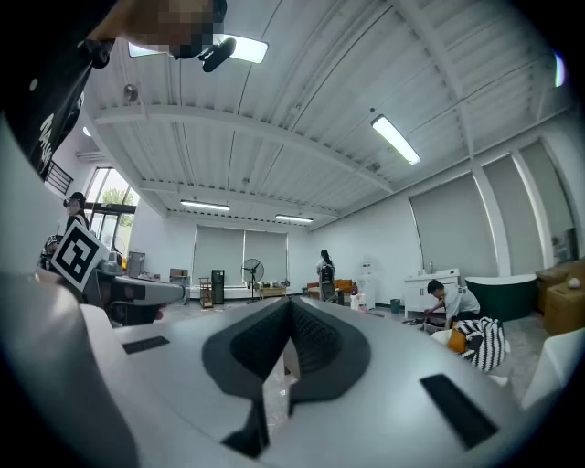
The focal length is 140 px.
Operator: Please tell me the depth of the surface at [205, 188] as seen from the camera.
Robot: 2.679m
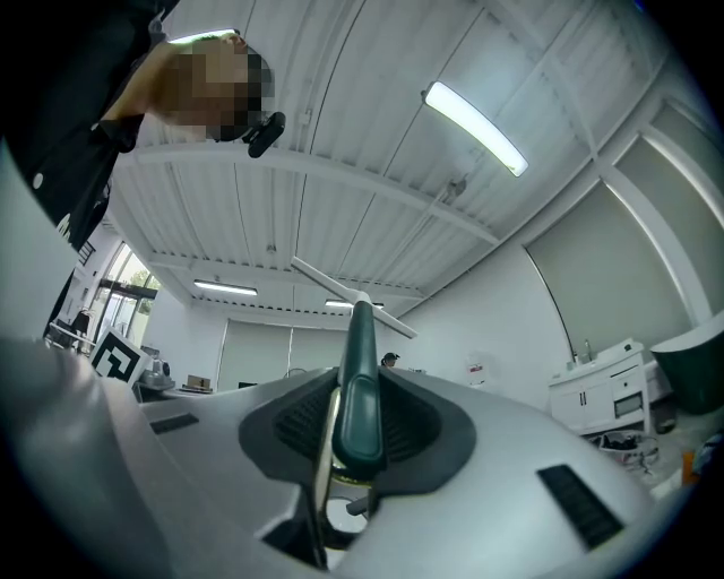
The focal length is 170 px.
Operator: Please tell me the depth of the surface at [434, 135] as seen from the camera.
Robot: 1.112m
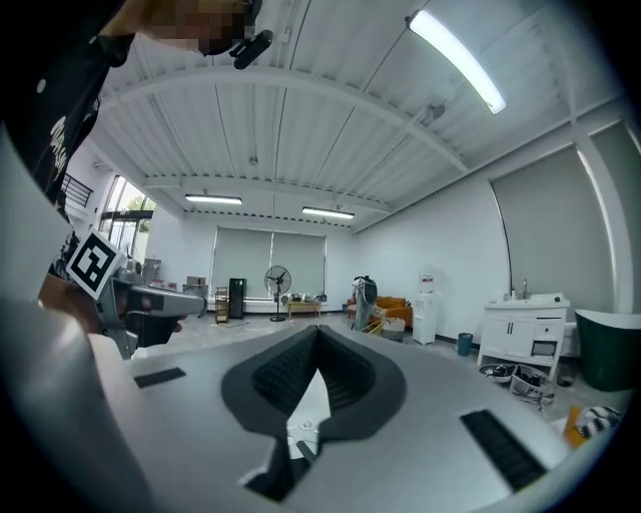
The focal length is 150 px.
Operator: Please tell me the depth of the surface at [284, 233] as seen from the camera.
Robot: 4.534m
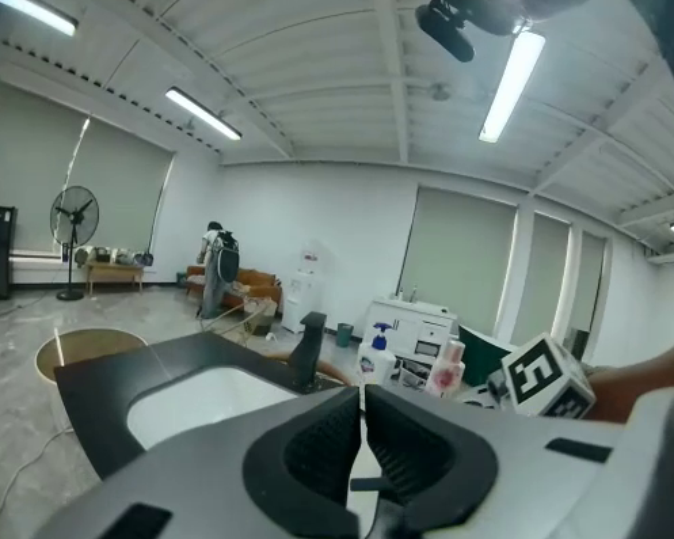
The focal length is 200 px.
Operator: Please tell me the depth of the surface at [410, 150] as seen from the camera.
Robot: 2.496m
